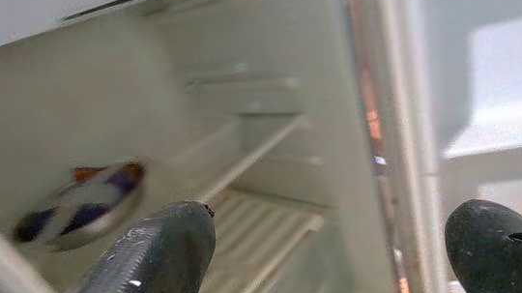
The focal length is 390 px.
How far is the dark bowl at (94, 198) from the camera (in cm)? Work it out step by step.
Physical size ≈ 13.2 cm
Opposite edges: (45, 244), (135, 161)
Size in the image = √((135 - 45)² + (244 - 161)²) = 122 px
Distance = focal length · physical size / size in the image = 390 · 13.2 / 122 = 42.2 cm
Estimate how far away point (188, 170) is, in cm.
47.1
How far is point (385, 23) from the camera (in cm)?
39.9
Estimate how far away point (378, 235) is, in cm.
63.9
